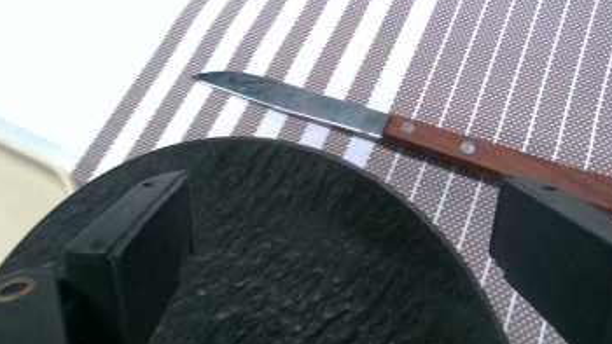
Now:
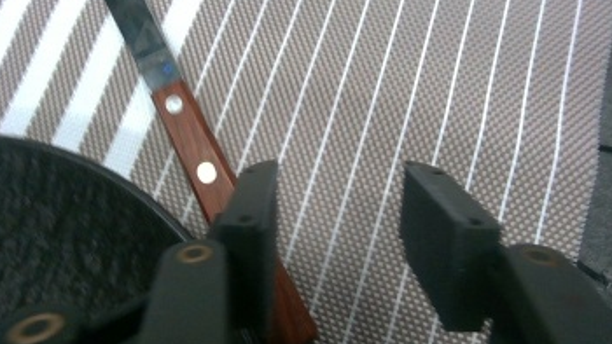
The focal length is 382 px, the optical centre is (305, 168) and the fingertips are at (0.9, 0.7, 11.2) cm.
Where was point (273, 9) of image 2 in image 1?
[465, 83]
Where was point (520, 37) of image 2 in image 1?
out of view
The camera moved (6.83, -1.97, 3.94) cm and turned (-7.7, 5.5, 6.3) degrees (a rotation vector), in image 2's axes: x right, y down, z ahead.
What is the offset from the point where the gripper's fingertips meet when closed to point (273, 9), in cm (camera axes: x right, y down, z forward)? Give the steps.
Match in image 1: (465, 83)
Lens distortion: small
Without the rotation = (465, 83) rotated by (7.7, -5.5, -6.3) degrees = (416, 16)
Parallax in x = 416 − 273 = 143 px
Pixels from centre = 416 − 305 = 111 px
Depth = (focal length × move right − pixels from centre × move ahead) / parallax = (382 × 6.83 − 111 × 3.94) / 143 = (2609.06 − 437.34) / 143 = 2171.72 / 143 = 15.2 cm
Right of the camera = (x − centre x) × depth / focal length = (273 − 305) × 15.2 / 382 = -1.3 cm
Down from the camera = (y − centre y) × depth / focal length = (9 − 168) × 15.2 / 382 = -6.3 cm
Offset = (right, down, depth) − fingertips = (-1.3, -6.3, 15.2) − (0.9, 0.7, 11.2) = (-2.2, -7.0, 4.0) cm
Between the fingers? no
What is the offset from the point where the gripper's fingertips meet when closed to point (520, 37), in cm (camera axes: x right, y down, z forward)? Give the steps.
Match in image 1: out of view, so can't triangulate
Depth ≈ 13.7 cm
Right of the camera = (x − centre x) × depth / focal length = (520 − 305) × 13.7 / 382 = 7.7 cm
Down from the camera = (y − centre y) × depth / focal length = (37 − 168) × 13.7 / 382 = -4.7 cm
Offset = (right, down, depth) − fingertips = (7.7, -4.7, 13.7) − (0.9, 0.7, 11.2) = (6.8, -5.4, 2.5) cm
Between the fingers? no
